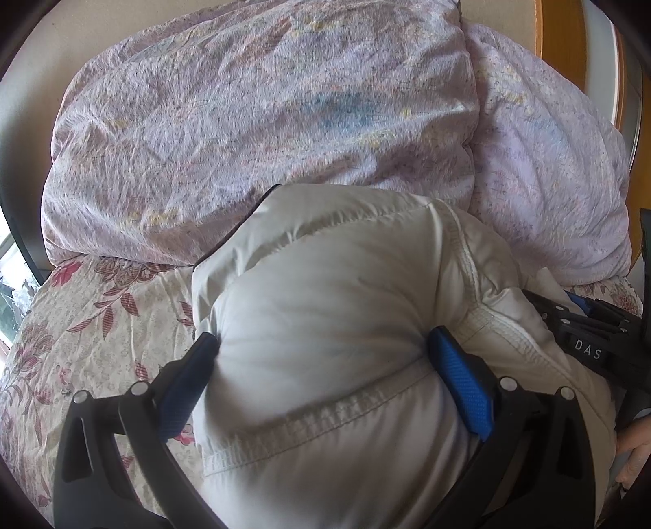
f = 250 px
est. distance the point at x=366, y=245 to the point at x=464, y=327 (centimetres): 6.8
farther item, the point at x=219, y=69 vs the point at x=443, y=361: point at x=219, y=69
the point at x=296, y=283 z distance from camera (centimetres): 9.7
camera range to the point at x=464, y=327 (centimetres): 11.2
